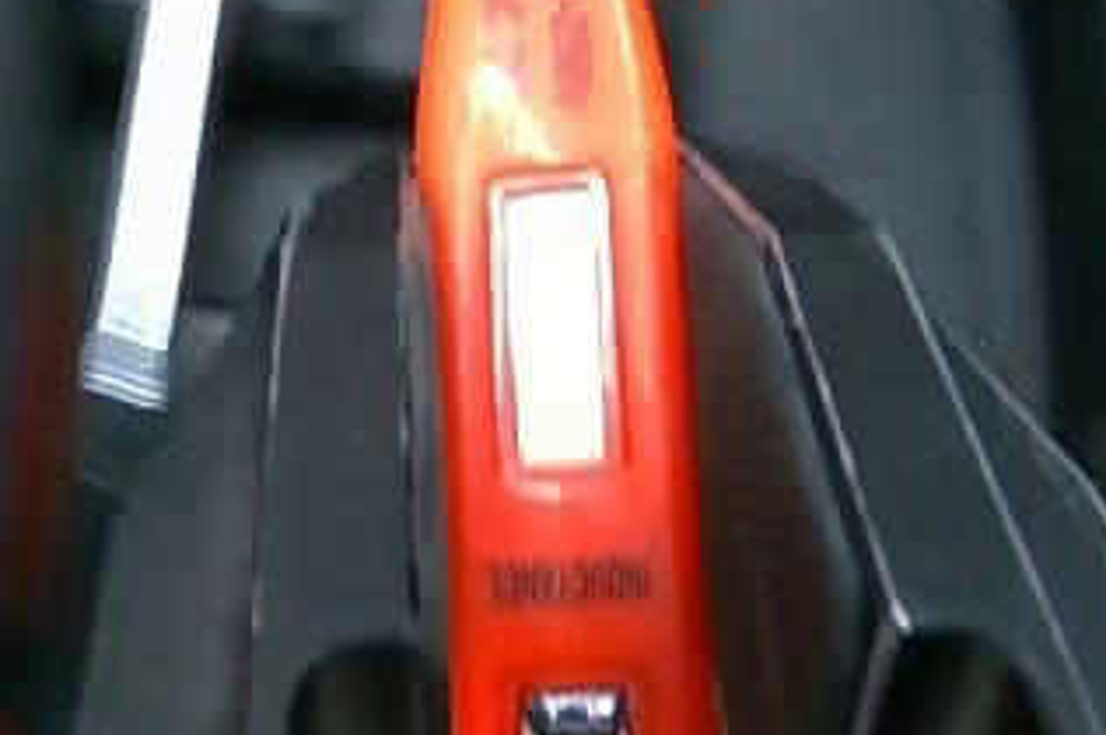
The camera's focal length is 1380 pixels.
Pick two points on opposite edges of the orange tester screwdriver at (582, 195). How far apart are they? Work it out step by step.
True span: about 1.6 cm
Endpoints: (425, 200), (677, 192)
Apparent span = sqrt((677 - 425)^2 + (200 - 192)^2) = 252 px
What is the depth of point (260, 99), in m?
0.127
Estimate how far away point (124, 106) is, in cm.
12.5
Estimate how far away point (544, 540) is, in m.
0.082
